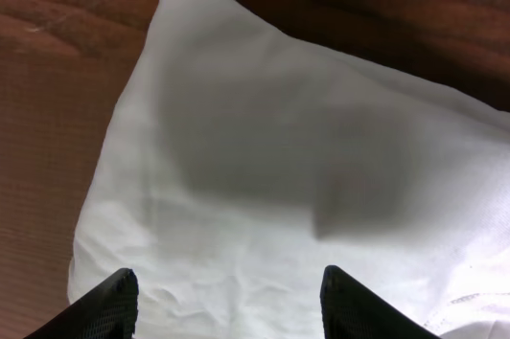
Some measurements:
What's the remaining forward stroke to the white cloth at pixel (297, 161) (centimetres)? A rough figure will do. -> 5 cm
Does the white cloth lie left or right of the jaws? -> Right
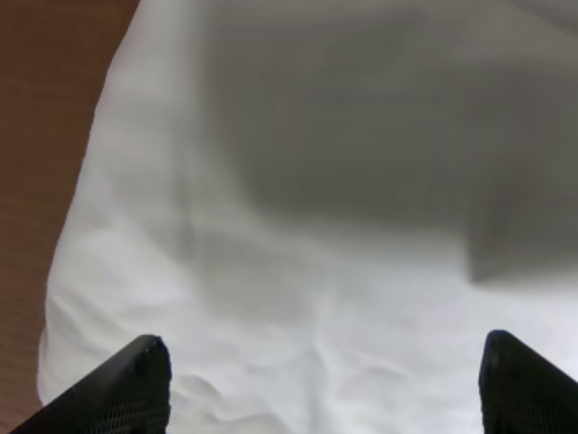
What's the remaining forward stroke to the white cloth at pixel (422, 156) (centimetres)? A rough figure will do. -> 6 cm
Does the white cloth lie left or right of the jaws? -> Right
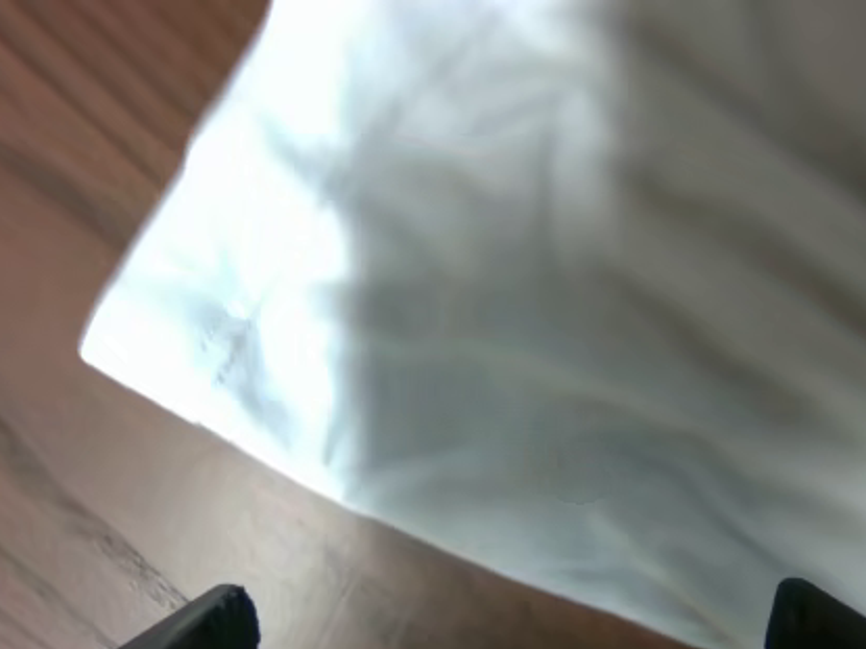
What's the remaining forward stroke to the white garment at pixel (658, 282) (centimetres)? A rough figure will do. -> 8 cm
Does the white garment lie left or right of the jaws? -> Right
